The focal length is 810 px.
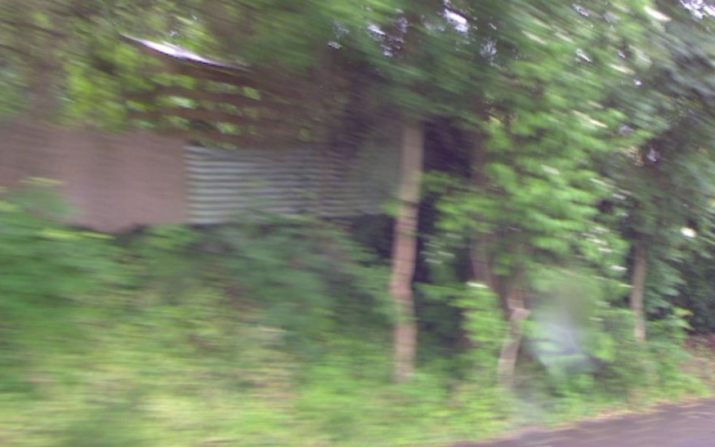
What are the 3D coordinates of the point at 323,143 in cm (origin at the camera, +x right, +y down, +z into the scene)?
(-34, -85, 917)

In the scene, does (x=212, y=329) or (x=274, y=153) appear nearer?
(x=212, y=329)

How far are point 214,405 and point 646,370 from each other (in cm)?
453

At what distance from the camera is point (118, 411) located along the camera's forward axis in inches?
247

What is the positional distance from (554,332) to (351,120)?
3475 millimetres

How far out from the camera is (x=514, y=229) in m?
7.90

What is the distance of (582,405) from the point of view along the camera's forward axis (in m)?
7.63

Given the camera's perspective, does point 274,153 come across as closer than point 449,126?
Yes

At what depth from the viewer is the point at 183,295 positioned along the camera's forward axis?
8510 millimetres

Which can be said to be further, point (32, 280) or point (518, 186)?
point (518, 186)

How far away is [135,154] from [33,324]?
3277 millimetres

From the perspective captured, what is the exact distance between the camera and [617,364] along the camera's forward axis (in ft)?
27.4

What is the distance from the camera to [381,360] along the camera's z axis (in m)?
8.83

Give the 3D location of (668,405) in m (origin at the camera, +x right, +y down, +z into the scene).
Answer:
(3.35, 1.89, 8.33)

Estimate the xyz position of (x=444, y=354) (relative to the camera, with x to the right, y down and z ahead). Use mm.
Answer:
(1000, 1436, 9148)

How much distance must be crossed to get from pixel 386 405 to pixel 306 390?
2.34 feet

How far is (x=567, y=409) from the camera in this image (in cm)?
773

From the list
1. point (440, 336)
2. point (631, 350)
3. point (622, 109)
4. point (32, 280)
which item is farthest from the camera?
point (440, 336)

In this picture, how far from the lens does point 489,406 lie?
7139mm

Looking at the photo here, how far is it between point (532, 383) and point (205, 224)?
13.7 ft

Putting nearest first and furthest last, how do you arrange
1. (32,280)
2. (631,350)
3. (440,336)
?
(32,280)
(631,350)
(440,336)

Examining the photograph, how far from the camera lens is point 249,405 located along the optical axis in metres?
6.38

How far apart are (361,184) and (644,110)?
455cm
